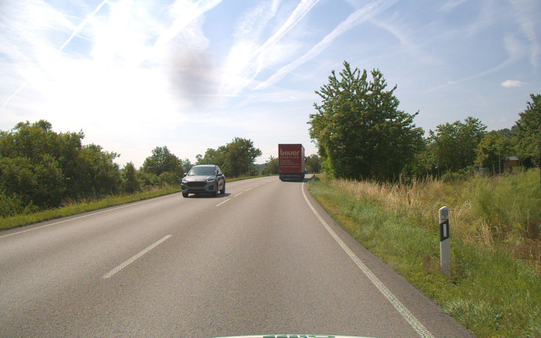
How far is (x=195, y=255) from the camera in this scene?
26.1ft

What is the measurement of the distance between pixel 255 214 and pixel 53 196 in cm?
1363

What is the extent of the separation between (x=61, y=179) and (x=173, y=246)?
17.8m

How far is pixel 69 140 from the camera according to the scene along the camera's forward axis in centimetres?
2603

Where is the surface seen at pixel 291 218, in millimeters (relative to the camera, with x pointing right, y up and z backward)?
(486, -1496, -13620)

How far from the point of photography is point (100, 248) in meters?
8.56

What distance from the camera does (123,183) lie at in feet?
103

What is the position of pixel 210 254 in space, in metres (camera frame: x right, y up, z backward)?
(-1.13, -1.47, -7.97)

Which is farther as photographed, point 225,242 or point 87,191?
point 87,191

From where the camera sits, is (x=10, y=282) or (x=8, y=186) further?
(x=8, y=186)

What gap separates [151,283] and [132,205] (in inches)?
527

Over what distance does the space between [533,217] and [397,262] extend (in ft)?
11.0

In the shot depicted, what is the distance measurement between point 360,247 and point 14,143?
76.8ft

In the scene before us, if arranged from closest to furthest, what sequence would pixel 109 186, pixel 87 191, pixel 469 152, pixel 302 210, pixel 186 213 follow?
pixel 186 213 → pixel 302 210 → pixel 87 191 → pixel 109 186 → pixel 469 152

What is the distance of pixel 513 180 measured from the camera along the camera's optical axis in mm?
11997

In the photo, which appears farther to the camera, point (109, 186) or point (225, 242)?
point (109, 186)

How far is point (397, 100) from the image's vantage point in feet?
113

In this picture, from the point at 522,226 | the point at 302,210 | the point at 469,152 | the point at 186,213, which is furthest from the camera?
the point at 469,152

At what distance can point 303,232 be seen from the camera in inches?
426

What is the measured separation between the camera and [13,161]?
2370cm

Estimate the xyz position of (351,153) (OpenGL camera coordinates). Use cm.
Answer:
(590, 97, -3504)

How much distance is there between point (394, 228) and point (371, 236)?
55 cm

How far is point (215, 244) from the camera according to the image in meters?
9.02
